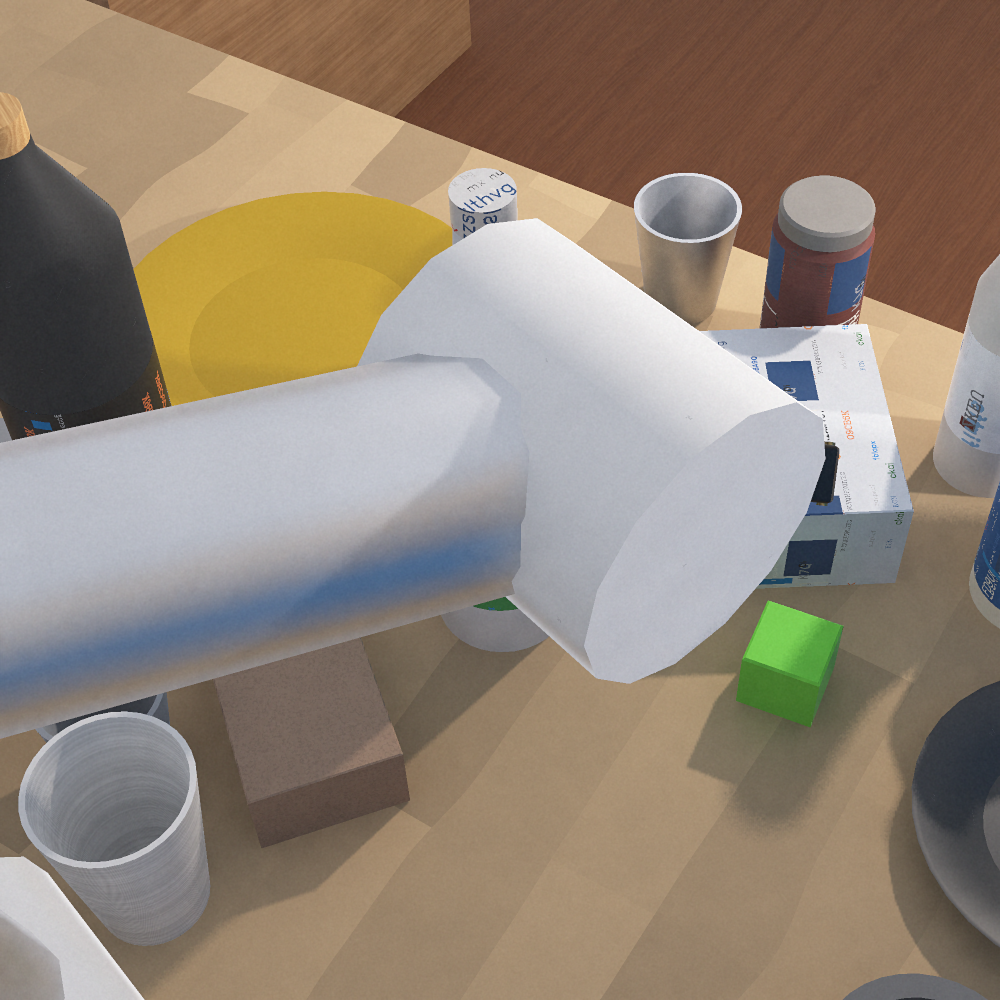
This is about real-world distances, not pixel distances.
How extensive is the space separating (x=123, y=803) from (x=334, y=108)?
63.1cm

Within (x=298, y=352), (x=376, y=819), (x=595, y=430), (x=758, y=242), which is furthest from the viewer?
(x=758, y=242)

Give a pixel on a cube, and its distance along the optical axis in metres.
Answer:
(788, 663), 0.844 metres

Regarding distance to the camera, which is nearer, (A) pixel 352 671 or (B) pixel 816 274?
(A) pixel 352 671

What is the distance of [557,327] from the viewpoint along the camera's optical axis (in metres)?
0.410

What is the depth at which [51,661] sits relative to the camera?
0.359m

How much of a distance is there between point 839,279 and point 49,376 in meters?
0.463

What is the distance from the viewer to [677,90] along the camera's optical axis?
277.0 cm

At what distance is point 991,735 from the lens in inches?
33.37

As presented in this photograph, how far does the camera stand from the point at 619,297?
1.386 feet

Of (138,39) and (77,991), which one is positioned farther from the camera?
(138,39)

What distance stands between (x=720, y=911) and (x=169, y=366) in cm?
50.5

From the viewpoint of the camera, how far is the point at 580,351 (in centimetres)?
40.4

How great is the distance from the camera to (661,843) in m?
0.826

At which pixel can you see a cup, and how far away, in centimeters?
[684,262], 101.7 centimeters

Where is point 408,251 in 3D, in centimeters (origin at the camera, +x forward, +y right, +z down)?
(111.0, -6.4, -17.3)

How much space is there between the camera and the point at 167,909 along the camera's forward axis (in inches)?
30.32

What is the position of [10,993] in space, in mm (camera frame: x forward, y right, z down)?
(504, -154, 156)
